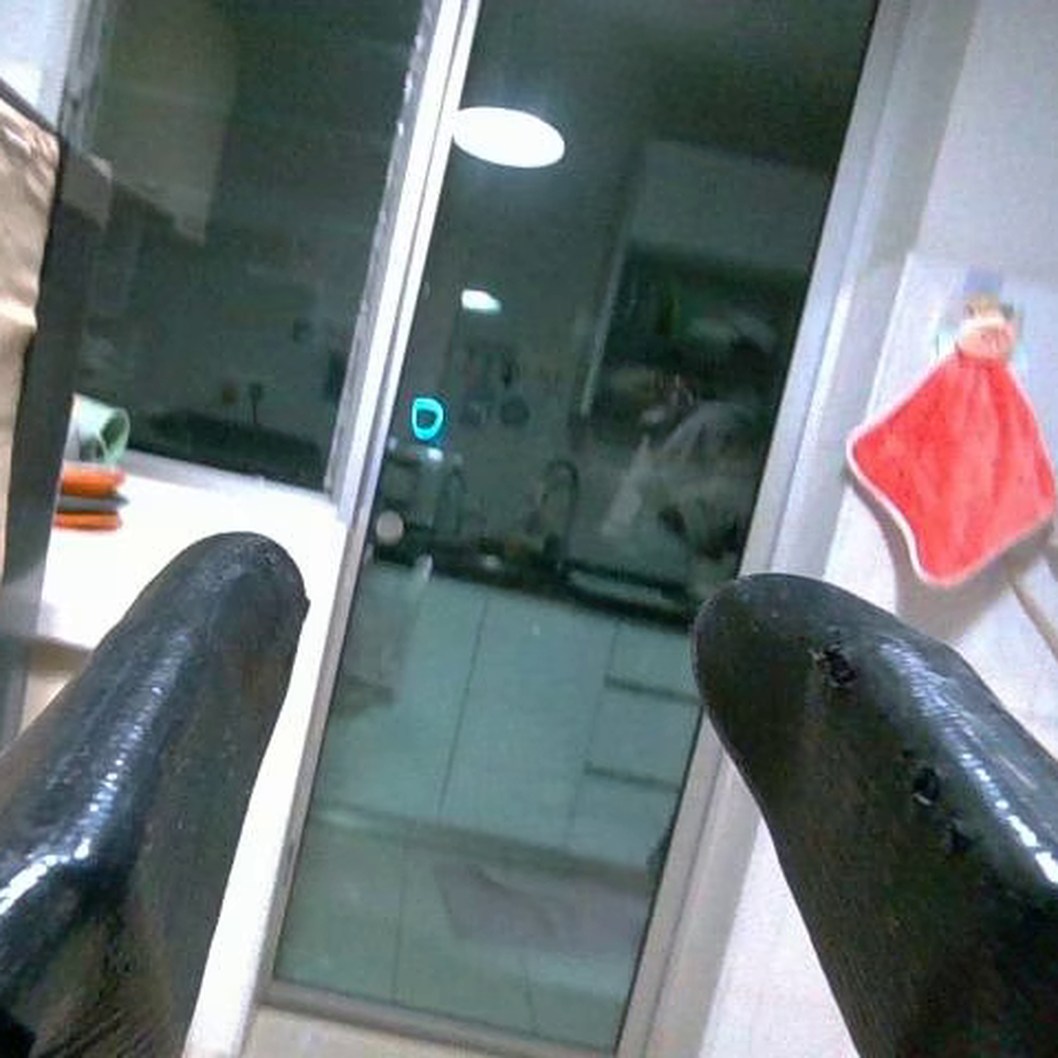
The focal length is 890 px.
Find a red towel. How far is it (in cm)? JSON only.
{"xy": [955, 463], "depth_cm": 99.3}
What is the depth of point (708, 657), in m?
0.10
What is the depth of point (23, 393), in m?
0.48
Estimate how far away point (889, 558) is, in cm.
106.4
